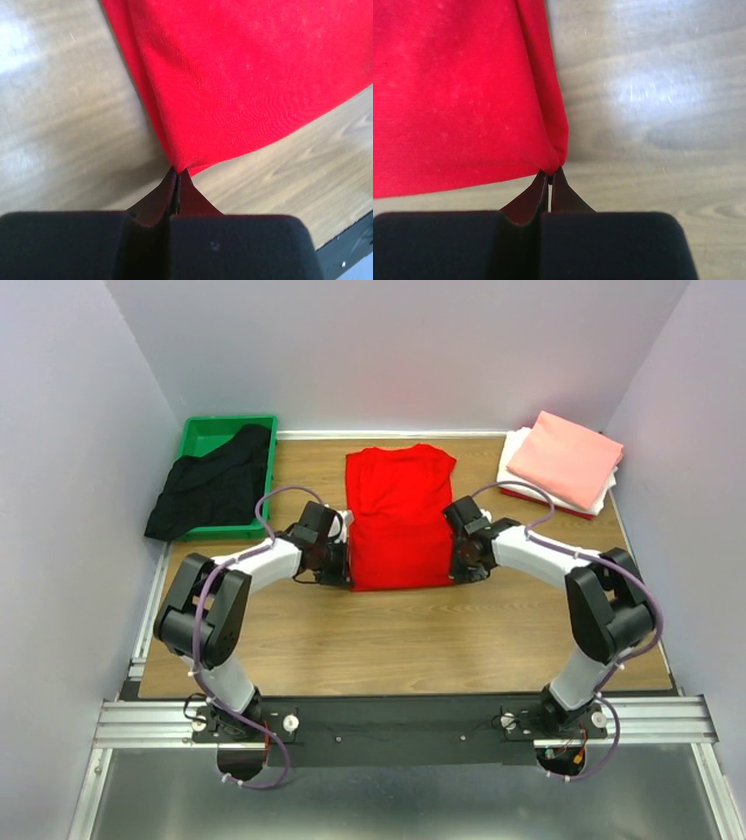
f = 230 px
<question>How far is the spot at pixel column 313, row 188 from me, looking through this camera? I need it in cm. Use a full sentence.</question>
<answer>Measured from the camera, the spot at pixel column 313, row 188 is 25.0 cm away.</answer>
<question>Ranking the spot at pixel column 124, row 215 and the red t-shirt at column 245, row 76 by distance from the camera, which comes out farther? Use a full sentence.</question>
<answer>Of the spot at pixel column 124, row 215 and the red t-shirt at column 245, row 76, the camera is farther from the red t-shirt at column 245, row 76.</answer>
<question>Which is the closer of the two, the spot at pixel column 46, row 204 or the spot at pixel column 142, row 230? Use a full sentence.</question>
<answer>Between the spot at pixel column 46, row 204 and the spot at pixel column 142, row 230, the one closer to the camera is the spot at pixel column 142, row 230.</answer>
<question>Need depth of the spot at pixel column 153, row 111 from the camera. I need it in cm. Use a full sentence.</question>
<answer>The spot at pixel column 153, row 111 appears at a camera distance of 13.4 cm.</answer>
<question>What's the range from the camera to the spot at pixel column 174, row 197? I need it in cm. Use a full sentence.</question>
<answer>The camera is separated from the spot at pixel column 174, row 197 by 9.9 cm.</answer>
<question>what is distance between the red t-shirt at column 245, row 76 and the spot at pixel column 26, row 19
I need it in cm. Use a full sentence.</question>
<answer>The distance separating the red t-shirt at column 245, row 76 and the spot at pixel column 26, row 19 is roughly 11.8 cm.</answer>
